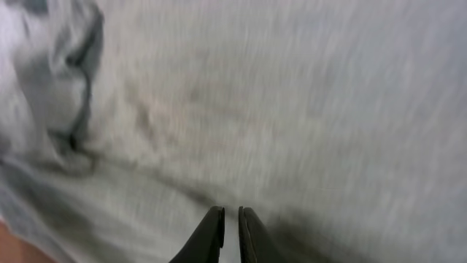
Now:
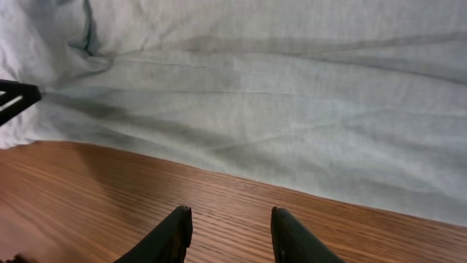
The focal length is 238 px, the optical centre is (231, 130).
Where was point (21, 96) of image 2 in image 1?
out of view
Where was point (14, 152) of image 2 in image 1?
out of view
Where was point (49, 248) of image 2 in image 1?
out of view
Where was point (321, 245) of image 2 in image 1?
on the gripper
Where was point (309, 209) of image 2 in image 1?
out of view
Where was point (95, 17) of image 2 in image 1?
[92, 105]
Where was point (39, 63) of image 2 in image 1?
[14, 127]
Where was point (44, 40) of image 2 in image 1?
[29, 106]
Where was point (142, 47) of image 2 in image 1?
[135, 160]
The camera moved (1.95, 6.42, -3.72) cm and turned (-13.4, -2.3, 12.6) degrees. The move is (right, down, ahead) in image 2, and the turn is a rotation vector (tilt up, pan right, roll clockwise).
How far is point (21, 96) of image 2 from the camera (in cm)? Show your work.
Same point in image 1: out of view, so can't triangulate
Depth by eye ≈ 23.0 cm
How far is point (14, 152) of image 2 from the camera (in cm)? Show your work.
Same point in image 1: out of view, so can't triangulate
Depth by eye ≈ 35.4 cm
